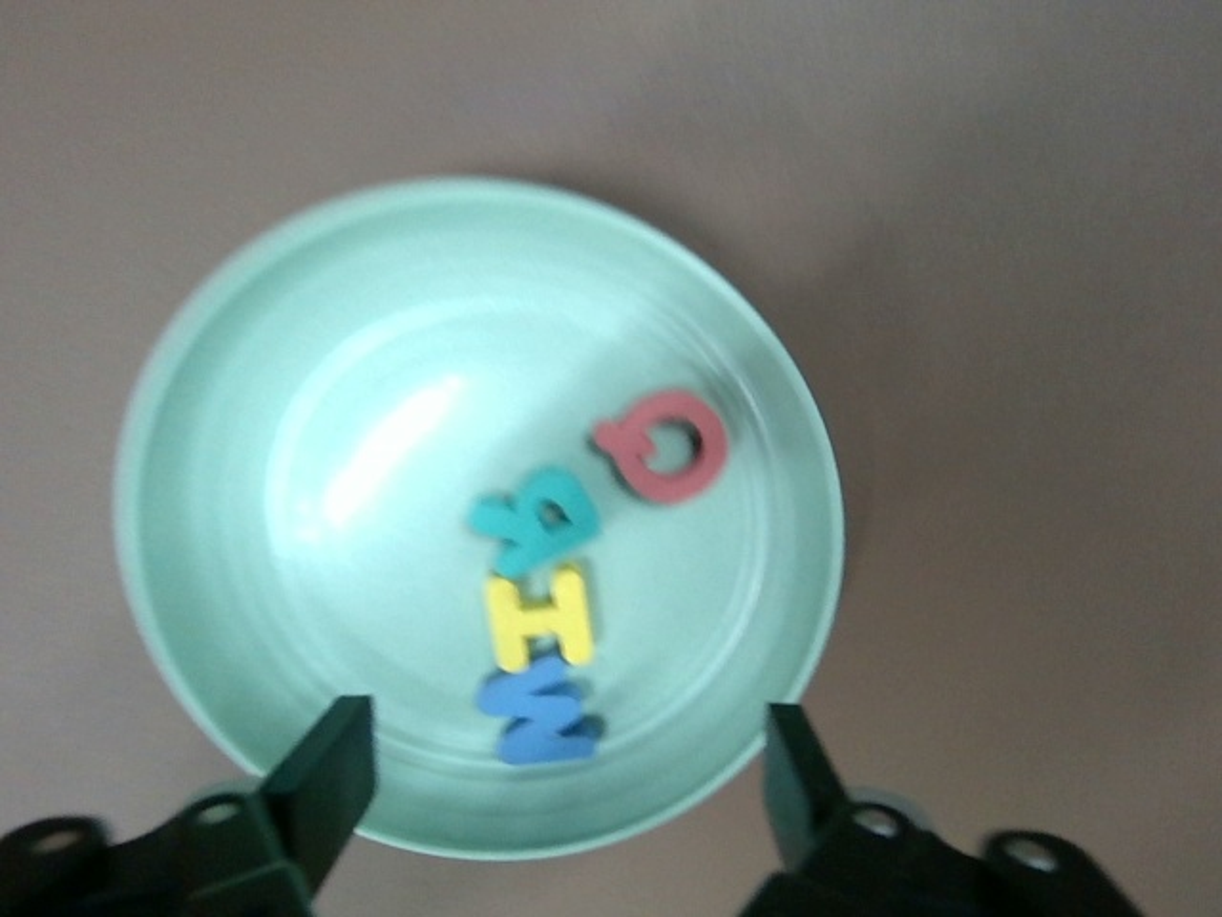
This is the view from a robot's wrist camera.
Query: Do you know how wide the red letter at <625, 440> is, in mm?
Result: I'd estimate 32 mm.
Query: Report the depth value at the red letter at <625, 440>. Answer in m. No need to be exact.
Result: Close to 0.21 m.
